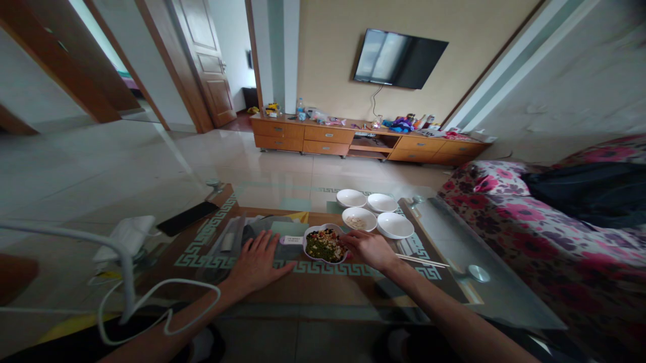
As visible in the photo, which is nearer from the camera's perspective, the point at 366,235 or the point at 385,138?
the point at 366,235

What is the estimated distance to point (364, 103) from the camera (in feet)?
6.161

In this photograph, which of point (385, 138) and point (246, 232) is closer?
point (246, 232)

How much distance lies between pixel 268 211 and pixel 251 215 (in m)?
0.100

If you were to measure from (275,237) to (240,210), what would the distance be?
65.8 cm

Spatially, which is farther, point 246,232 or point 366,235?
point 246,232

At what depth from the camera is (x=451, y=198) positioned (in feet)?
3.962

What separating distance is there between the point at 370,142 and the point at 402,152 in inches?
17.65

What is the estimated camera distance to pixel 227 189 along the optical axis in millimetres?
786

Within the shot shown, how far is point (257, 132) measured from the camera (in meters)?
1.607

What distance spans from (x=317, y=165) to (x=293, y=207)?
133.7 cm

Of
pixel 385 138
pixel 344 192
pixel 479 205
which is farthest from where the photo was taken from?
pixel 385 138

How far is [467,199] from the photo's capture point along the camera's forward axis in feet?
3.510

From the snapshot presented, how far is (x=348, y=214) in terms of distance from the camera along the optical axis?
1.828 ft

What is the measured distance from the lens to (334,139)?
169.9 cm

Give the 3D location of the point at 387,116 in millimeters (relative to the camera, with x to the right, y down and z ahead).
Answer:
(857, -1123, 2011)

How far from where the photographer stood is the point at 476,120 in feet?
6.560

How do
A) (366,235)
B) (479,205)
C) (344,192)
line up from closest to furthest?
(366,235) < (344,192) < (479,205)

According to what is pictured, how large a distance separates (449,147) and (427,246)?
1.854 m

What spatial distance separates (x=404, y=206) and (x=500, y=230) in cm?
61.1

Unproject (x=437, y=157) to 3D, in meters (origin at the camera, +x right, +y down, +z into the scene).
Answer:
(1.464, -0.415, 1.958)

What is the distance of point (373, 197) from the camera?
0.632m

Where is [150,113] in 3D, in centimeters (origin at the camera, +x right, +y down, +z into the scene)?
(-312.5, -167.8, 289.1)
